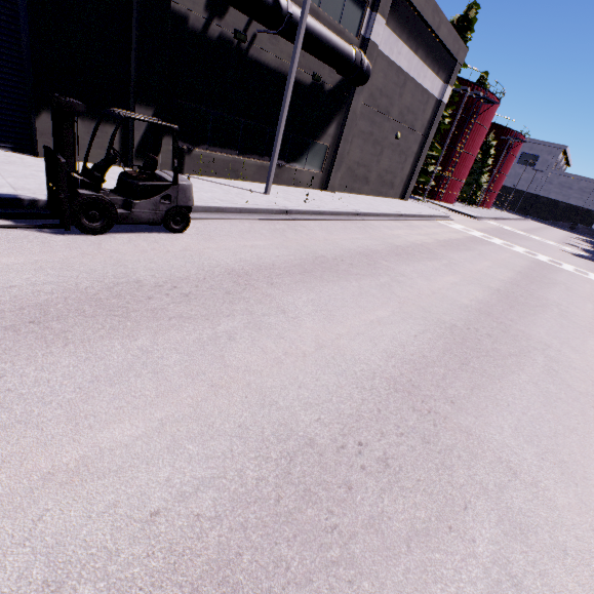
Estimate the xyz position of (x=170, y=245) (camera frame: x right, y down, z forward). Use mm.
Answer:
(-2631, -1071, 6953)

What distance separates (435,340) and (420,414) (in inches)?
93.6

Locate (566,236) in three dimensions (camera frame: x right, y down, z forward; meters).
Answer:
(41.17, -9.21, 48.95)

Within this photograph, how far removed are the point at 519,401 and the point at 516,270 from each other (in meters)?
11.7

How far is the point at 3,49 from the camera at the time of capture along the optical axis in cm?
826

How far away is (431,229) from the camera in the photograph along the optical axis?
18.8 meters

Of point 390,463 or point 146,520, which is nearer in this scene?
point 146,520

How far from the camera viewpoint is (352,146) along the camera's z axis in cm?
1937

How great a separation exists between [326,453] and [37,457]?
2427 mm

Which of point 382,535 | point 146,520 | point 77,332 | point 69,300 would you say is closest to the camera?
point 146,520

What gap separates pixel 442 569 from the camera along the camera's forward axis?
256cm

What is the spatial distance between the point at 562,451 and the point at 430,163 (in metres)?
32.5

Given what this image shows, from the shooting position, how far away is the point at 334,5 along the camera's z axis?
46.6 ft

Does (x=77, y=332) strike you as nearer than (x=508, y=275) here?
Yes

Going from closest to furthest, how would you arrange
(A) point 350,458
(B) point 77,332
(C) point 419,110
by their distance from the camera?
(A) point 350,458 < (B) point 77,332 < (C) point 419,110

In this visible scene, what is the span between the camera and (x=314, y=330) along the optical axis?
17.5 ft

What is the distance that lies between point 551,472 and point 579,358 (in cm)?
474

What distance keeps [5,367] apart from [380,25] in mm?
20274

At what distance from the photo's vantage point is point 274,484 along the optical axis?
285 centimetres

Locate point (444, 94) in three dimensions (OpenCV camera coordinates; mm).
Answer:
(10927, -14902, 23999)

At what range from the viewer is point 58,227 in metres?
6.16

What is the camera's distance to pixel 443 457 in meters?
3.60

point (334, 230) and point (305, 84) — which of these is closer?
point (334, 230)
